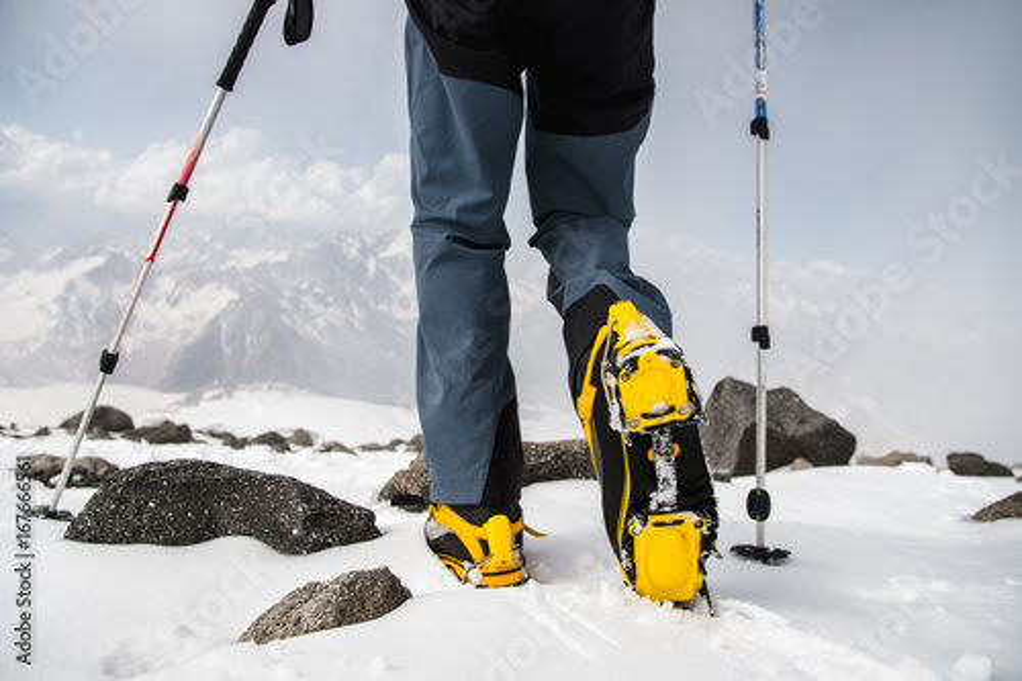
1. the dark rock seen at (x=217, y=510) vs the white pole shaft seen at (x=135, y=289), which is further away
The white pole shaft.
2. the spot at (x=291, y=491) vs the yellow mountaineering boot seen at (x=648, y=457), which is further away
The spot at (x=291, y=491).
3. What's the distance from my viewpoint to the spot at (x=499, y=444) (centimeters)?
~110.3 cm.
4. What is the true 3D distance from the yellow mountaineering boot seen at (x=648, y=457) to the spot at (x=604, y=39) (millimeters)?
~499 mm.
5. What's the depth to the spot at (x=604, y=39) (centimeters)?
~103.2 cm.
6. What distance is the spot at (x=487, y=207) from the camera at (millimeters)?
~1057 mm.
